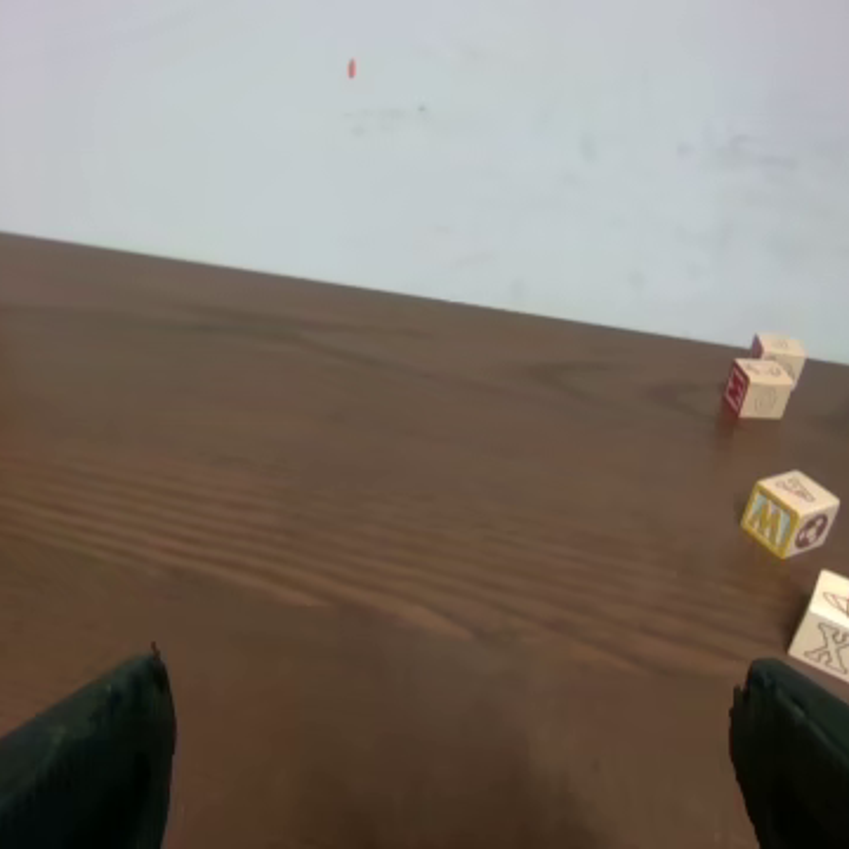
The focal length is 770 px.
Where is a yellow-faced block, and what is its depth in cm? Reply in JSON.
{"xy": [788, 512], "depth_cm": 37.4}
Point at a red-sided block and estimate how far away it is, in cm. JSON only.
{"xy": [755, 387], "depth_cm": 48.6}
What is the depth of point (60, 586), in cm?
32.8
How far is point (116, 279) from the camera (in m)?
0.605
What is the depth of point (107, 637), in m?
0.307
